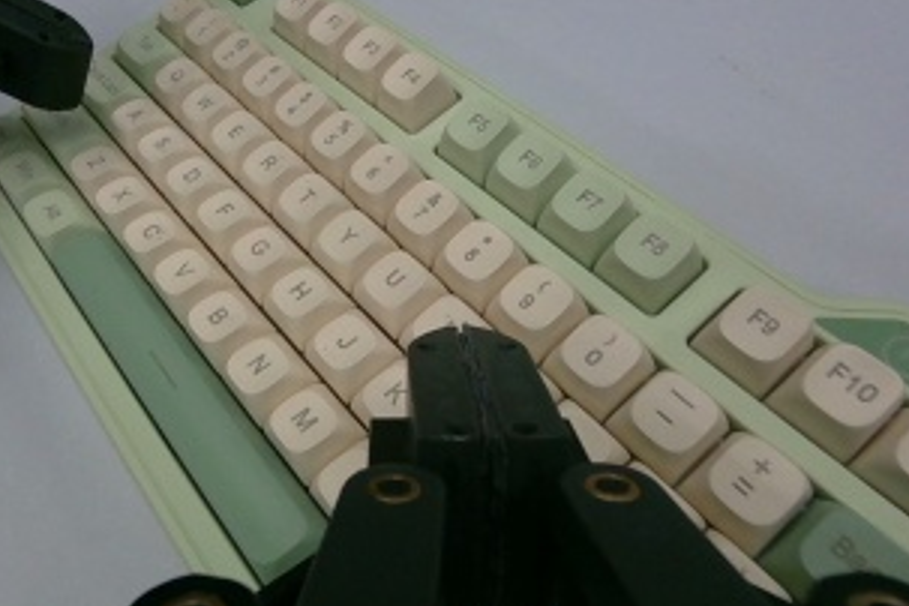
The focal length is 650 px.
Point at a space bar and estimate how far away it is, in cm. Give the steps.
Pixel: (247, 484)
Opposite edges: (150, 418), (214, 374)
Apparent span = sqrt((214 - 150)^2 + (418 - 374)^2) = 78 px
True span ≈ 1.8 cm
Depth = focal length * true span / apparent span = 650 * 1.8 / 78 = 15.0 cm
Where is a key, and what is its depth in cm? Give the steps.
Pixel: (841, 397)
Opposite edges: (806, 433), (872, 359)
Apparent span = sqrt((872 - 806)^2 + (433 - 359)^2) = 99 px
True span ≈ 1.8 cm
Depth = focal length * true span / apparent span = 650 * 1.8 / 99 = 11.8 cm
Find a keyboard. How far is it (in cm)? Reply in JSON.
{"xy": [292, 202], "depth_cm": 17.6}
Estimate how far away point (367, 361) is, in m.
0.15
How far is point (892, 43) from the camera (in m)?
0.22
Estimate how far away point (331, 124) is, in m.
0.18
